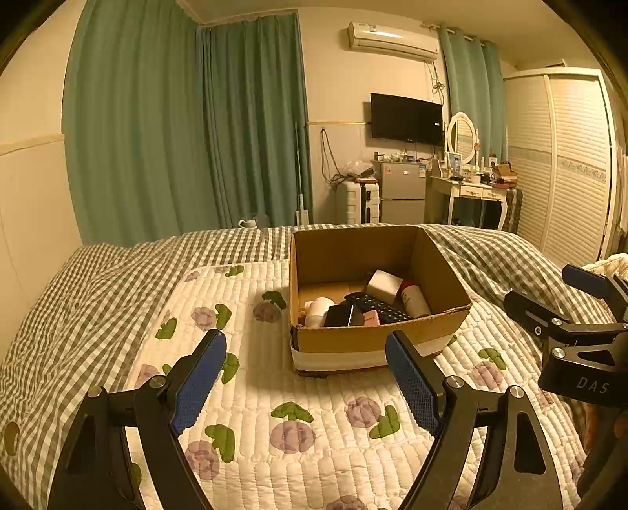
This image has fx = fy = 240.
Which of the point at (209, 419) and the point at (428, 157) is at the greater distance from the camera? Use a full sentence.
Between the point at (209, 419) and the point at (428, 157), the one lying at greater depth is the point at (428, 157).
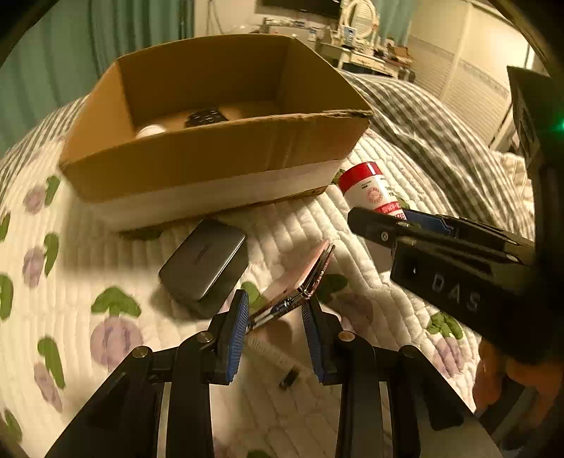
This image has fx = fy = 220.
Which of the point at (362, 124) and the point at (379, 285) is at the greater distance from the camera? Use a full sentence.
Between the point at (362, 124) and the point at (379, 285), the one lying at greater depth is the point at (379, 285).
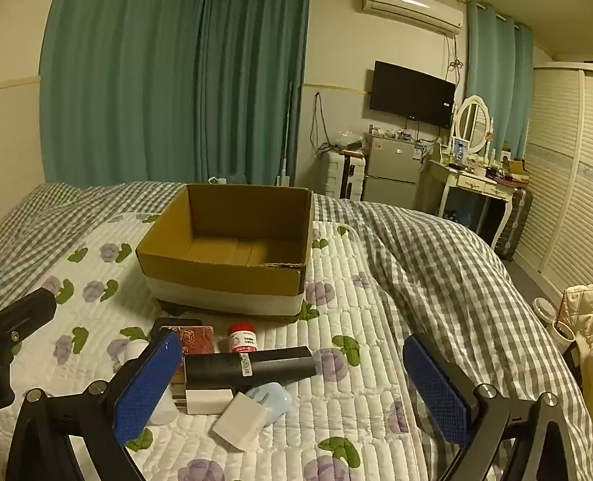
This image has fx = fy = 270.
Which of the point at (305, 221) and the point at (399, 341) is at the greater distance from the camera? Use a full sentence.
Between the point at (305, 221) and the point at (399, 341), the one lying at greater depth is the point at (305, 221).
